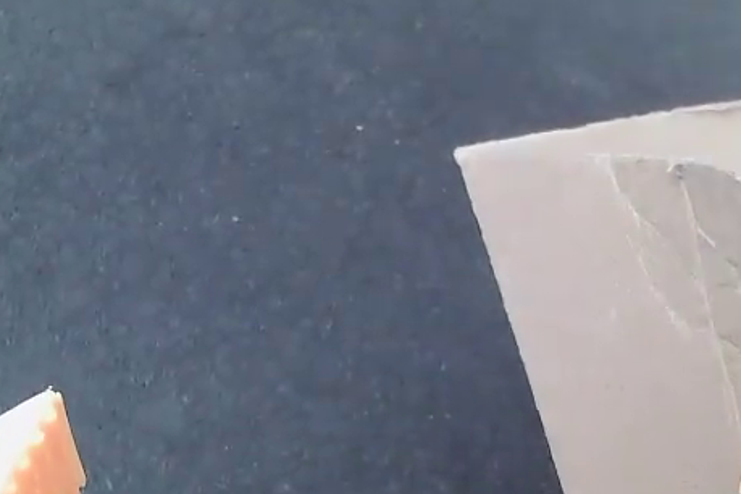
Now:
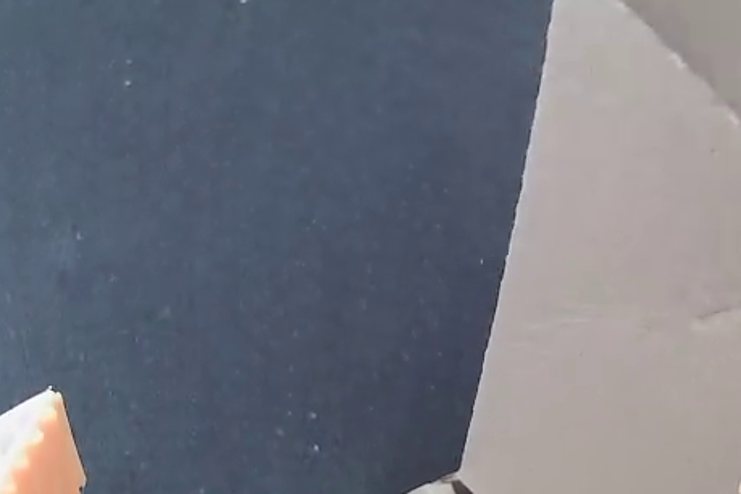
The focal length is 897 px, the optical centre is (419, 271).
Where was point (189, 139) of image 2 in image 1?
[306, 293]
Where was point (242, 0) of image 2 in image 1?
[356, 133]
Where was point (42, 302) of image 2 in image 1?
[148, 470]
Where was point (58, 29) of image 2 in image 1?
[153, 153]
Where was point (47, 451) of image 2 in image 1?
on the gripper
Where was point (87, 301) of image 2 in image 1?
[199, 471]
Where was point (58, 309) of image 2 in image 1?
[166, 478]
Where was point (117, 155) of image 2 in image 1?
[226, 308]
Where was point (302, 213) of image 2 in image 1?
[429, 382]
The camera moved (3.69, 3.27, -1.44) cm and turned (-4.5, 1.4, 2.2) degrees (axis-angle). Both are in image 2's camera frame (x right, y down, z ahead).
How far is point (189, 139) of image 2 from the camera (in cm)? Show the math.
In image 1: (306, 293)
Lens distortion: too large to triangulate
Depth by eye ≈ 30.5 cm
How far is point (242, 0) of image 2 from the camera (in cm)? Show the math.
In image 1: (356, 133)
Lens distortion: too large to triangulate
Depth by eye ≈ 33.8 cm
